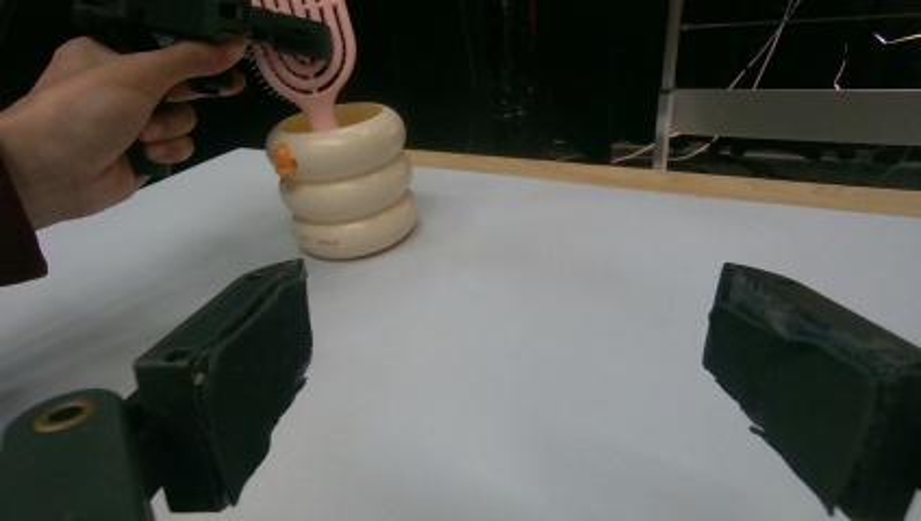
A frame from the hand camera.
To bring the pink plastic hairbrush to the middle of the view, should the viewport pan left or right?
Answer:
left
Would a gripper entering from the right border of the photo reach the pink plastic hairbrush sooner than one entering from the left border?
Answer:
no
